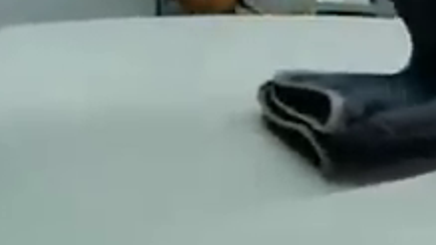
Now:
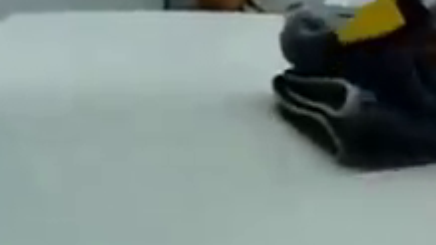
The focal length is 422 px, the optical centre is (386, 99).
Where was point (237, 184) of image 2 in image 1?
[222, 202]
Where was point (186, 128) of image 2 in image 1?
[171, 143]
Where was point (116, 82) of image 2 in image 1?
[102, 96]
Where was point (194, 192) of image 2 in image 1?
[177, 213]
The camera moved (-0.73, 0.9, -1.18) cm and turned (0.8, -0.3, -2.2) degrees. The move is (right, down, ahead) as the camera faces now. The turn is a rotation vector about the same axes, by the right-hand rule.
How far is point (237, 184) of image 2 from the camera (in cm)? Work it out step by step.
Match in image 1: (222, 202)
Lens distortion: too large to triangulate
Estimated depth ≈ 24.1 cm
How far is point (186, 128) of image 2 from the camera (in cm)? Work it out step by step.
Match in image 1: (171, 143)
Lens distortion: too large to triangulate
Estimated depth ≈ 31.0 cm
